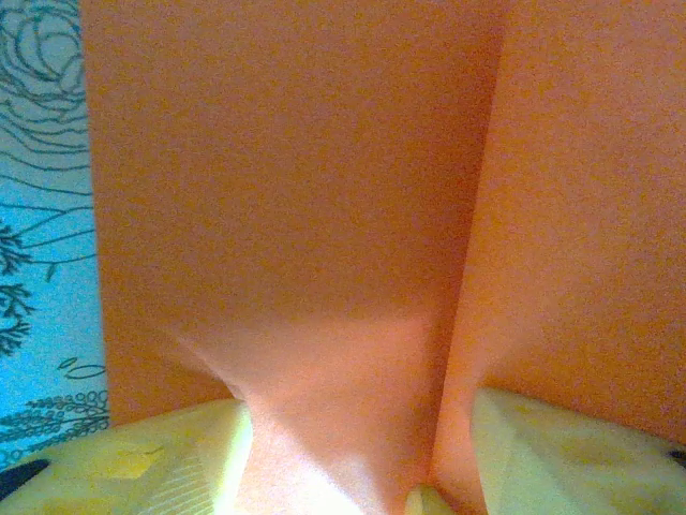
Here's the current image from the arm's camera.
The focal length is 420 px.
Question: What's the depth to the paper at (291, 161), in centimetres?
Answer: 7 centimeters

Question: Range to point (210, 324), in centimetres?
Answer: 8 centimeters

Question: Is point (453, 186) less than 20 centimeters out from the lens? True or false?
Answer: true

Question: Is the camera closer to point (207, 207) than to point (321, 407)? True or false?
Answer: true

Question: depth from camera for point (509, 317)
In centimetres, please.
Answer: 9 centimeters

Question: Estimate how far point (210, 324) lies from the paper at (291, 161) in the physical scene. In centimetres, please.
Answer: 3 centimeters

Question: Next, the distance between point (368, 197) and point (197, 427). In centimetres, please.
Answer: 5 centimeters

